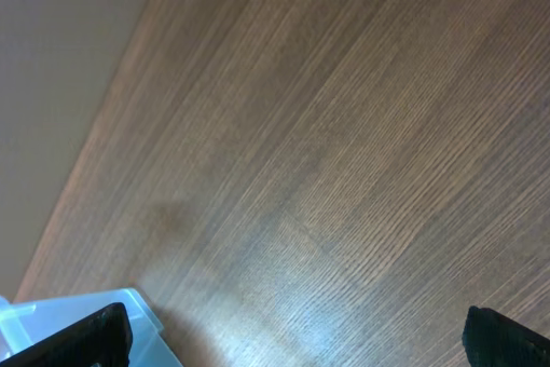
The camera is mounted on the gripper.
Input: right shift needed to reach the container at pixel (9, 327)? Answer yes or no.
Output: no
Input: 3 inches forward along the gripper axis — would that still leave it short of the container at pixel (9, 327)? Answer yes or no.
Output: yes
